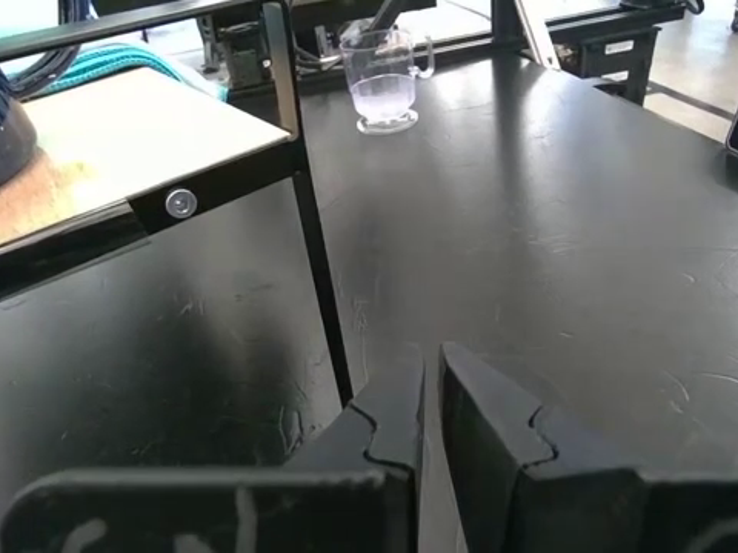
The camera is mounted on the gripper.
Is the camera more than 700mm away from the surface at (x=360, y=229)?
Answer: No.
Is the camera more than 500mm away from the surface at (x=572, y=289)?
Answer: No.
Is the camera more than 110mm away from the surface at (x=538, y=326)?
Answer: Yes.
Is the camera more than 190mm away from the surface at (x=386, y=261)?
Answer: Yes.
Is the camera more than 490mm away from the surface at (x=26, y=404)?
Answer: No.
Is the camera more than 400mm away from the surface at (x=94, y=450)?
Answer: No.
The surface at (x=26, y=404) from the surface at (x=360, y=229), distance in millimeters? Number only.
Answer: 227
